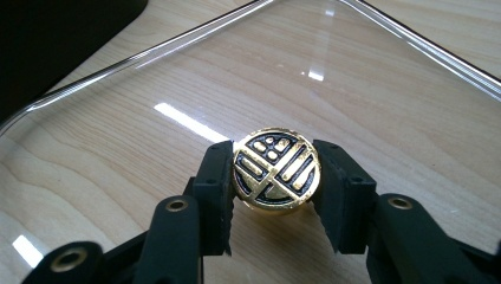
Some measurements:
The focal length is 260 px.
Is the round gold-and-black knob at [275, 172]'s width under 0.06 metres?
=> yep
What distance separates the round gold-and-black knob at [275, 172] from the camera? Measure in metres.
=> 0.080 metres
